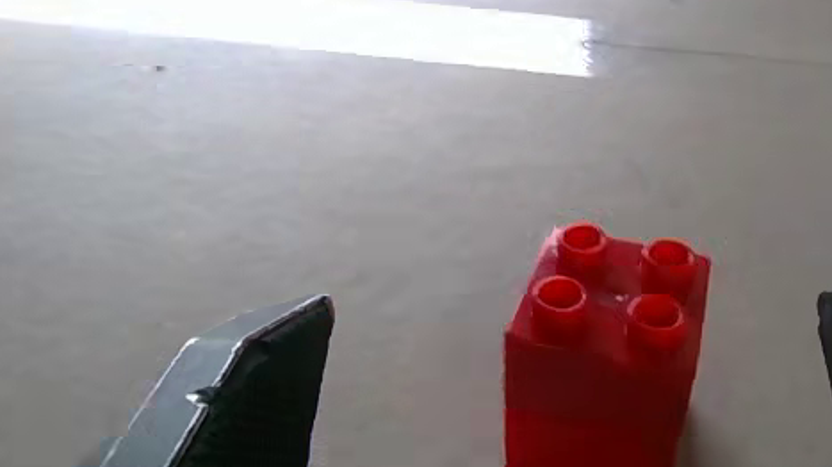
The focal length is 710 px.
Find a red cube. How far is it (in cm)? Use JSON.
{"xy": [604, 334], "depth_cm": 12.0}
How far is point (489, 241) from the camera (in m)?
0.194
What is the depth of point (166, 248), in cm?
19.1
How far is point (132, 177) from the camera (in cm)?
21.8
